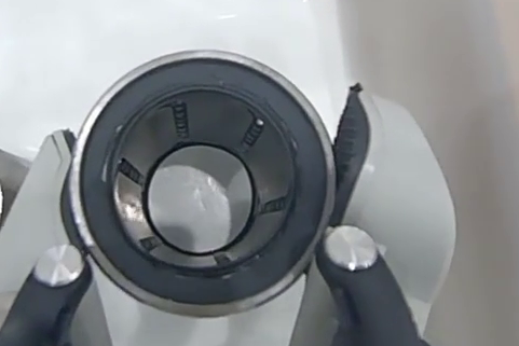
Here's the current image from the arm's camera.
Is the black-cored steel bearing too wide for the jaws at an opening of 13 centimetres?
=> No.
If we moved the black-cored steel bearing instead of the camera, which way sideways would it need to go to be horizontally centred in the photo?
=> Right.
